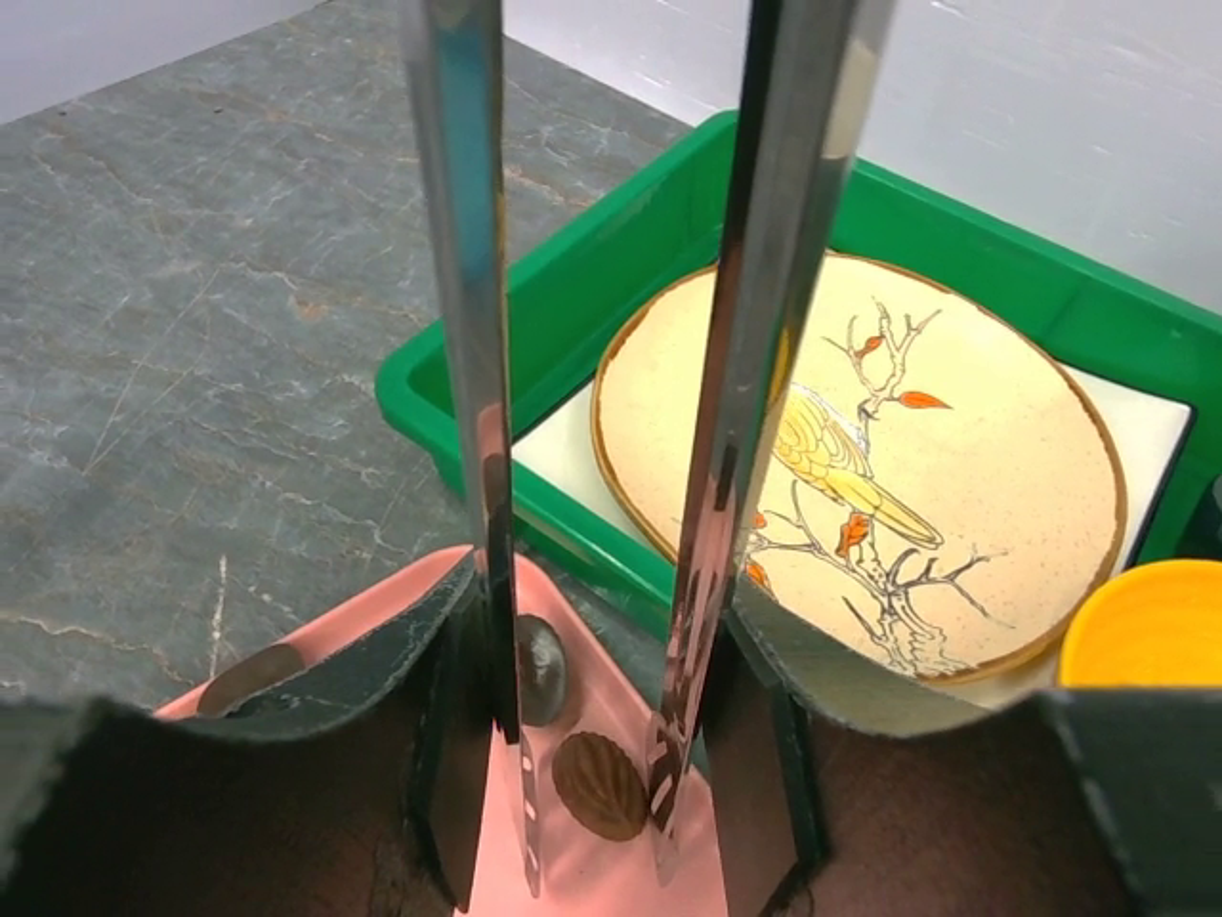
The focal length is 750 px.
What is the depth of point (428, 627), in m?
0.100
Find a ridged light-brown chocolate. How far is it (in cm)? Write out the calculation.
Pixel: (600, 788)
Endpoints: (568, 738), (633, 836)
Apparent size = sqrt((633 - 568)**2 + (836 - 738)**2) = 118 px
True size ~ 3.5 cm
Distance from the camera = focal length * true size / apparent size = 750 * 3.5 / 118 = 22.2 cm
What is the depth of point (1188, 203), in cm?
34.9
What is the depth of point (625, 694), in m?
0.250
